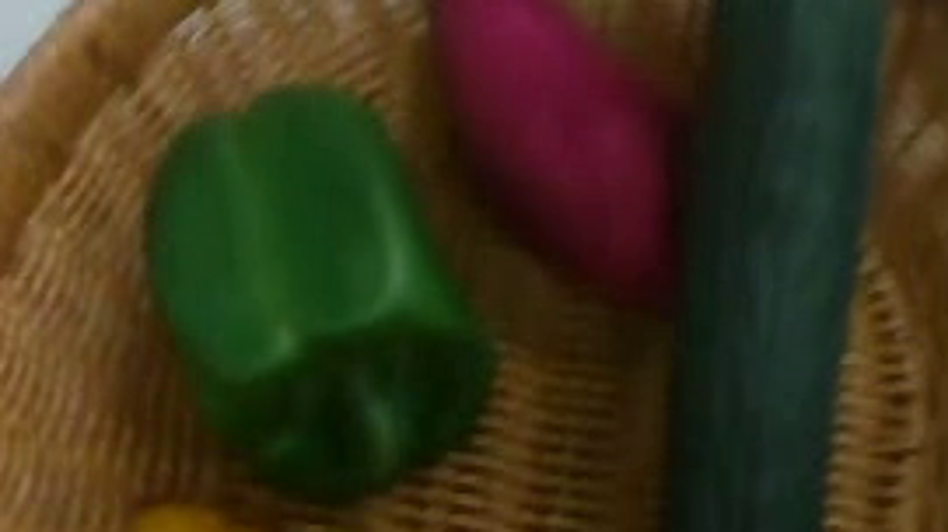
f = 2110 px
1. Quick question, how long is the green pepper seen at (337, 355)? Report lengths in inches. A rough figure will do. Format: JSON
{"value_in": 4}
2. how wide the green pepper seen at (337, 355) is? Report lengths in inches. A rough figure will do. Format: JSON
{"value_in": 2}
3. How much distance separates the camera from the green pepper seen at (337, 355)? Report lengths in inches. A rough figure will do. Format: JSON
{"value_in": 18}
